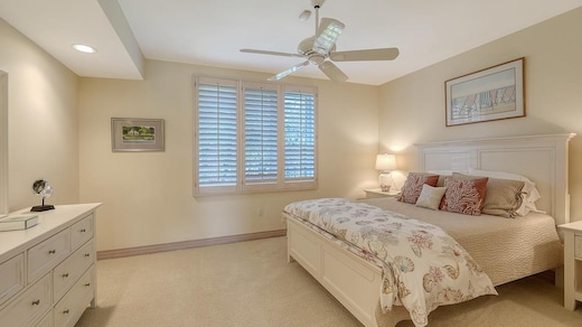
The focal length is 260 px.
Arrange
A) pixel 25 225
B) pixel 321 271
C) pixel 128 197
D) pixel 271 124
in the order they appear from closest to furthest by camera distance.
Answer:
1. pixel 25 225
2. pixel 321 271
3. pixel 128 197
4. pixel 271 124

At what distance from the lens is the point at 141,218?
344cm

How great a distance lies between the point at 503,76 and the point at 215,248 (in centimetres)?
413

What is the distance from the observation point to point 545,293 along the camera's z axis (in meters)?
2.35

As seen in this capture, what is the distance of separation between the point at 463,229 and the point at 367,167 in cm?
281

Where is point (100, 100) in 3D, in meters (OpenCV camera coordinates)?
(-2.42, -0.80, 3.26)

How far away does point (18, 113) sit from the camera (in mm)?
2011

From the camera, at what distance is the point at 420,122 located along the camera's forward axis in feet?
13.2

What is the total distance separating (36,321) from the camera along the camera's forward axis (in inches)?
54.2

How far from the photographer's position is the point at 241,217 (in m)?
3.90

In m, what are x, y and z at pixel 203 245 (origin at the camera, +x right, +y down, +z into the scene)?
(-1.26, 1.18, 3.68)

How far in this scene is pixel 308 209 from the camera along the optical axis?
8.68 feet

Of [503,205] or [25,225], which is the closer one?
[25,225]

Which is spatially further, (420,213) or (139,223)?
(139,223)

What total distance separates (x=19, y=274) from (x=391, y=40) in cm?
363

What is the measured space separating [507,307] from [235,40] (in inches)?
143

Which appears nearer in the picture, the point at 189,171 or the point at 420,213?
the point at 420,213

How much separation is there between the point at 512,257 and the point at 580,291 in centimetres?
59

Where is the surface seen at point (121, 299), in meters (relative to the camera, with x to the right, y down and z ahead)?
(-1.52, 1.22, 2.30)

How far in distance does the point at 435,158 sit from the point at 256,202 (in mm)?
2678

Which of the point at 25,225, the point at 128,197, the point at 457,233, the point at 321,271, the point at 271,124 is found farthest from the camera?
the point at 271,124

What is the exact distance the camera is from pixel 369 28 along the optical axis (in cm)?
270

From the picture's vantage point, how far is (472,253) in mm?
1917
